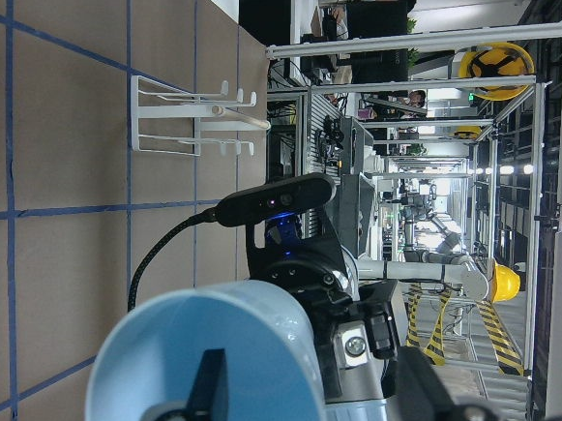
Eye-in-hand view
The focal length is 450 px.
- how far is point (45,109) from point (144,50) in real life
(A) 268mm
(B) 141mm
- (A) 268mm
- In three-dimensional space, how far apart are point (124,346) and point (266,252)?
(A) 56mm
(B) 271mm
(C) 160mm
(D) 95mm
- (C) 160mm
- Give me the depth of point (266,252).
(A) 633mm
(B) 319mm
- (B) 319mm
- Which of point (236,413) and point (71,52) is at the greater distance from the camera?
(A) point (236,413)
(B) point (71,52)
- (B) point (71,52)
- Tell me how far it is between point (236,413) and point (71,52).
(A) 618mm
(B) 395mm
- (A) 618mm
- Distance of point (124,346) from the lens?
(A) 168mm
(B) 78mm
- (A) 168mm
